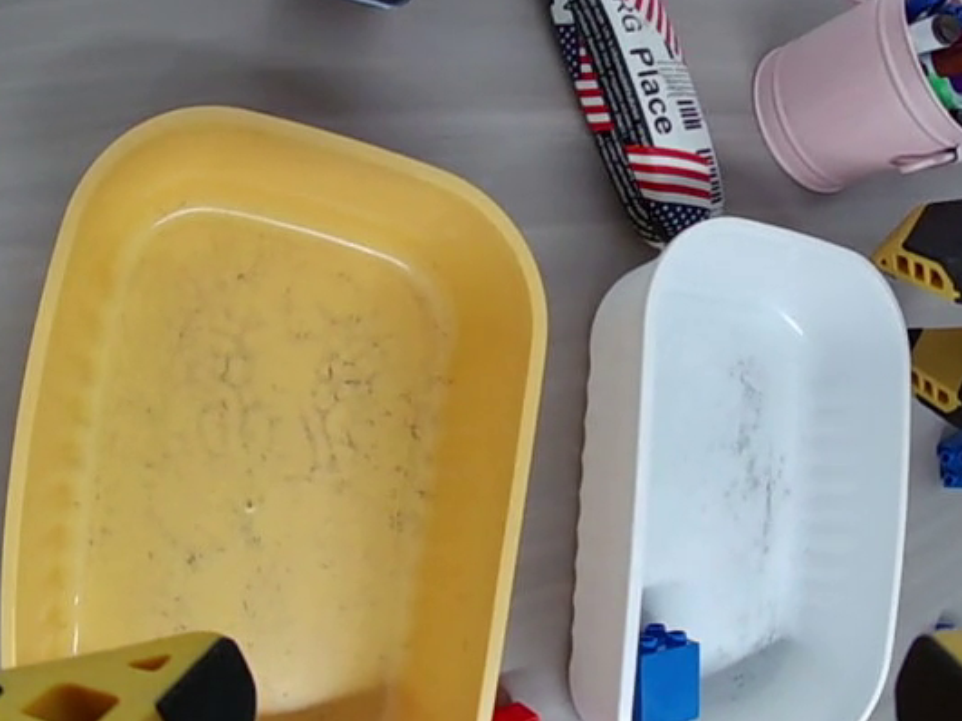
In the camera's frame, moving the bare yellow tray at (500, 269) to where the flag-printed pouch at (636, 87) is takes 5.5 cm to the right, 8.6 cm up and 6.2 cm forward.
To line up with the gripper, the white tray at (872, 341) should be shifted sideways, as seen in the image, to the left.
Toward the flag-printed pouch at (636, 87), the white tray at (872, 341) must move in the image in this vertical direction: up.
